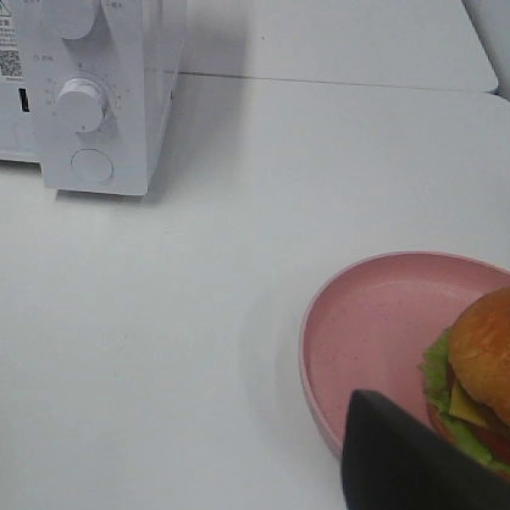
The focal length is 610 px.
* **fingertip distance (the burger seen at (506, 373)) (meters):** 0.250
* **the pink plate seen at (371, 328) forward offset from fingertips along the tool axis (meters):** 0.288
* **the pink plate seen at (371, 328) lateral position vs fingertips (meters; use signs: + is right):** +0.146
